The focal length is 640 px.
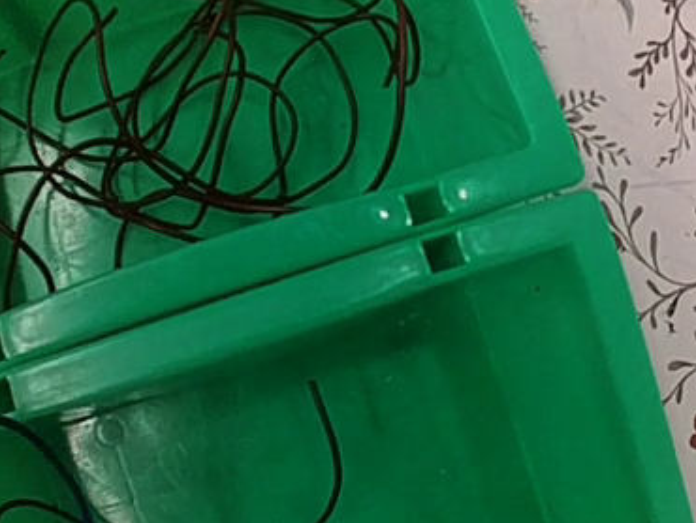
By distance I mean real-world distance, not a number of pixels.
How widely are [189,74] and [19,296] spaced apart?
88 millimetres

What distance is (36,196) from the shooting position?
0.191 meters

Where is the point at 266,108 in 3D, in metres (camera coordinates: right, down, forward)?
(-0.027, -0.048, 0.200)

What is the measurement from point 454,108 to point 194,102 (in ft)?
0.285

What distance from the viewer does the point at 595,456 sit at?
136mm

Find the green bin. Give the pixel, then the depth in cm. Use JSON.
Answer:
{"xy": [469, 207], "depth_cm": 12.0}

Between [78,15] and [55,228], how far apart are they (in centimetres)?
6.7

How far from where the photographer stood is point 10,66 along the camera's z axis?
0.193 meters

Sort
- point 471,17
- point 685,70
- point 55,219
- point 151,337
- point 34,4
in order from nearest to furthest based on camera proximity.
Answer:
point 151,337, point 471,17, point 34,4, point 55,219, point 685,70

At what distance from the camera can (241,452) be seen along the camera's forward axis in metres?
0.184

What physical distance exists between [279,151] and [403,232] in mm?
89

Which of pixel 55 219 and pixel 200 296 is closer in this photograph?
pixel 200 296

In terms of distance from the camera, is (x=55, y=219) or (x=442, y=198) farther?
(x=55, y=219)

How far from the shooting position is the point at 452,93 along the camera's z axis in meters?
0.156

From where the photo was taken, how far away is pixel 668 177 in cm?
20.9

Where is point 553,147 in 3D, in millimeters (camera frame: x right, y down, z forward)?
(41, -23, 124)

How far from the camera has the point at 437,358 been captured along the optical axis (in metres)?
0.191

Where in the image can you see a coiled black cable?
[166,95]

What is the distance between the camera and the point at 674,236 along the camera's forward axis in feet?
0.676
